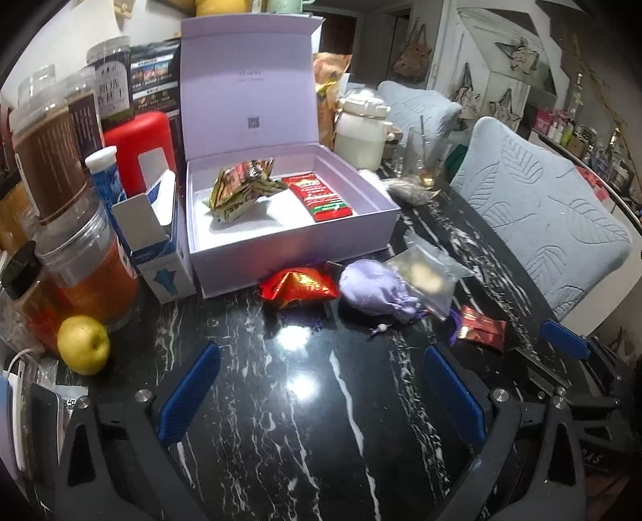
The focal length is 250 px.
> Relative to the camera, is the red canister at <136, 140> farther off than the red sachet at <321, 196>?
no
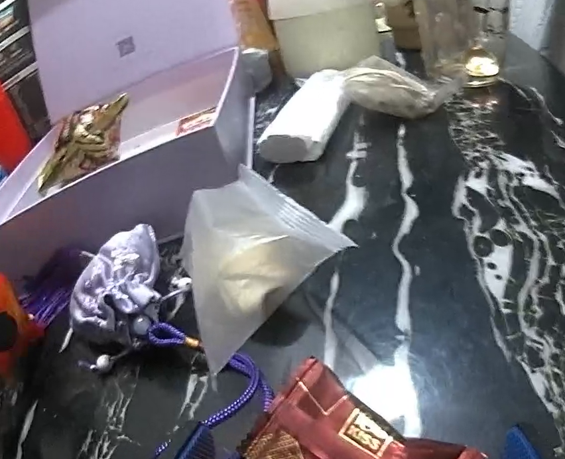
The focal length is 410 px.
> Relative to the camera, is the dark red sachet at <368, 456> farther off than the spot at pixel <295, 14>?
no
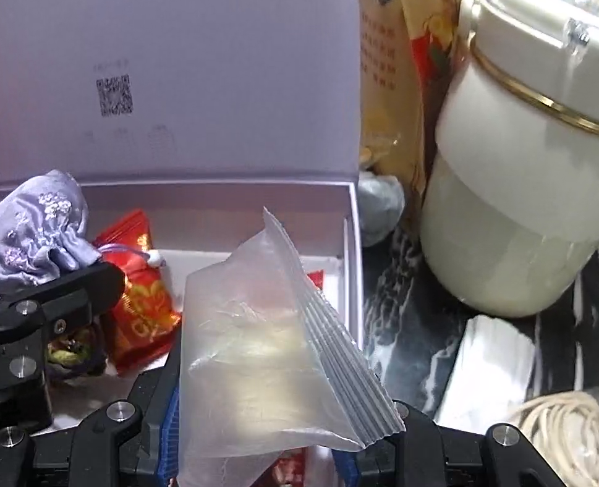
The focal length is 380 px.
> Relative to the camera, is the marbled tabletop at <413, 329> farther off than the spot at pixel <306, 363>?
yes
